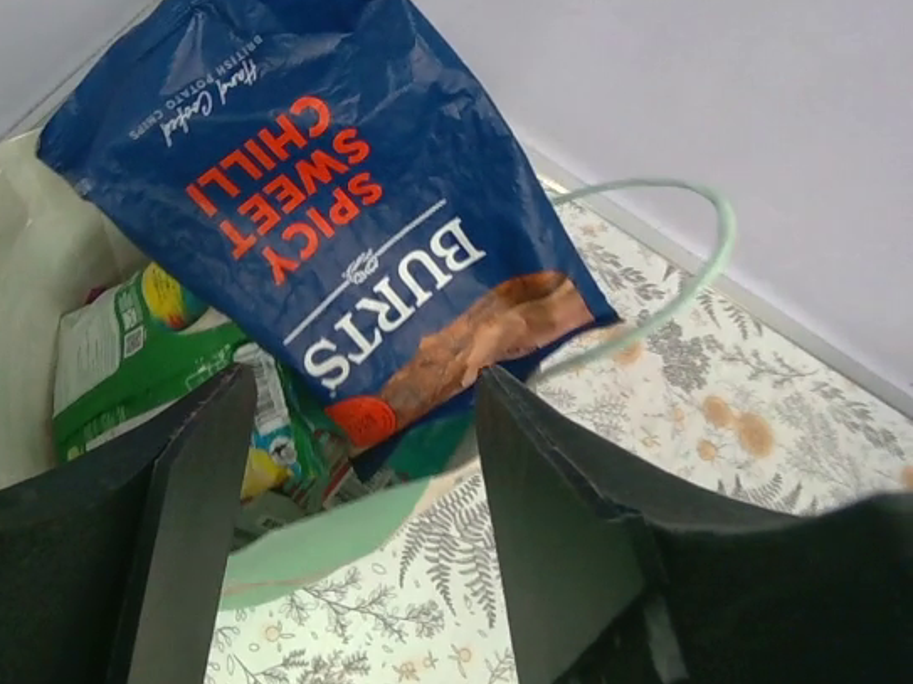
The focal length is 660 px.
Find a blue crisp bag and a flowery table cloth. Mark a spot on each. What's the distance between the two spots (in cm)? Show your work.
Blue crisp bag: pixel (286, 136), depth ≈ 20.9 cm
Flowery table cloth: pixel (717, 400), depth ≈ 58.5 cm
Difference in the image plane ≈ 36.4 cm
Depth difference = 58.5 - 20.9 = 37.6 cm
Distance = √(difference in the image plane² + depth difference²) = √(36.4² + 37.6²) = 52.3 cm
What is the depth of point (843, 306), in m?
0.613
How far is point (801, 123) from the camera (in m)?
0.492
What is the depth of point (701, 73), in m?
0.501
